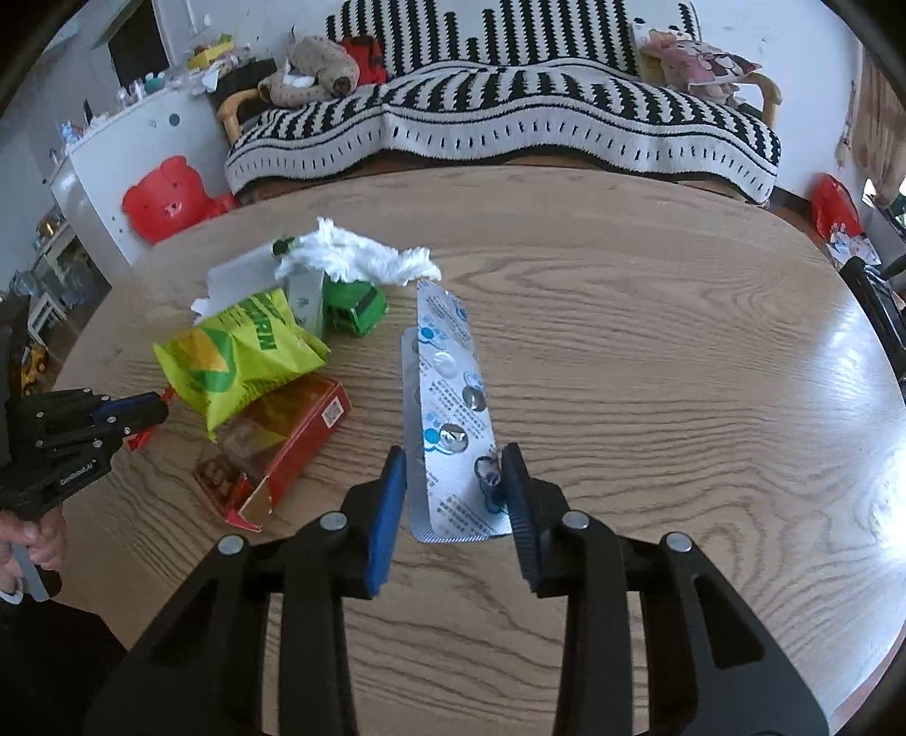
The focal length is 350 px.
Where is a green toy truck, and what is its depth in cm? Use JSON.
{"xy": [359, 304], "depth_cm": 20.5}
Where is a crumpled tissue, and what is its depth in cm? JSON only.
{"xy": [357, 261], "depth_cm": 21.4}
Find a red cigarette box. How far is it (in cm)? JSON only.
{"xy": [284, 441], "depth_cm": 15.2}
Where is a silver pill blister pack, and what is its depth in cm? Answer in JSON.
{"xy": [447, 368], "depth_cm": 13.4}
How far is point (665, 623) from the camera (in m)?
0.048
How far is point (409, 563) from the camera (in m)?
0.138
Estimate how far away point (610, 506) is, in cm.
14.0
